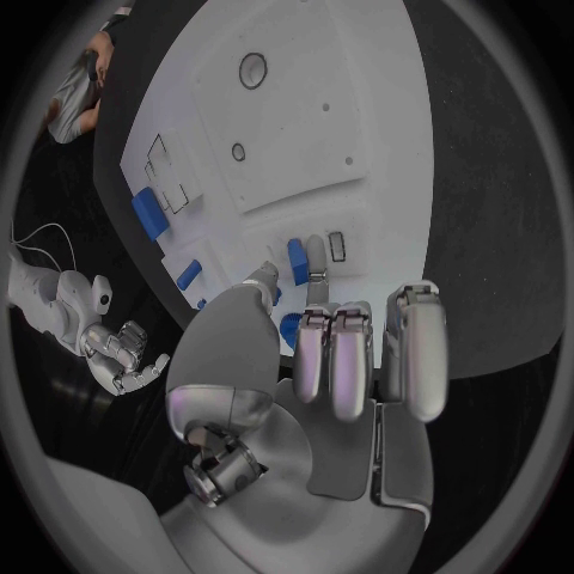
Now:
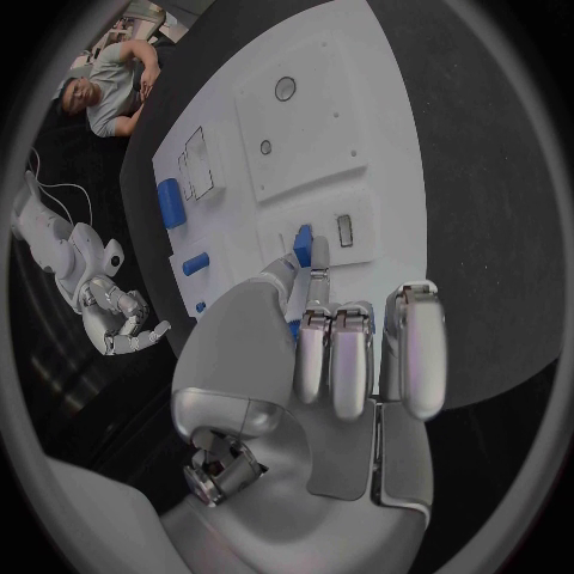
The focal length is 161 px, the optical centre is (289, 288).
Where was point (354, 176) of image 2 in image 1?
[349, 184]
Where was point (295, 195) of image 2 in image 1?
[281, 204]
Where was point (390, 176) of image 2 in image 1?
[393, 186]
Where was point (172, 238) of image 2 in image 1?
[160, 242]
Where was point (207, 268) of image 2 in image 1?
[201, 273]
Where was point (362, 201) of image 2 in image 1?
[358, 217]
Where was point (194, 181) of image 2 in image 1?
[167, 192]
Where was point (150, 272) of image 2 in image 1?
[145, 268]
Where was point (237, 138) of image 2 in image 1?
[204, 138]
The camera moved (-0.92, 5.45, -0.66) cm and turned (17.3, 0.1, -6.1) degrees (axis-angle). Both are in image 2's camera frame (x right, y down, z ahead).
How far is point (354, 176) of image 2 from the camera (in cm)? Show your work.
In image 1: (349, 184)
Lens distortion: too large to triangulate
Estimated depth ≈ 11.7 cm
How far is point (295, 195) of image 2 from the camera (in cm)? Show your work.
In image 1: (281, 204)
Lens distortion: too large to triangulate
Estimated depth ≈ 14.4 cm
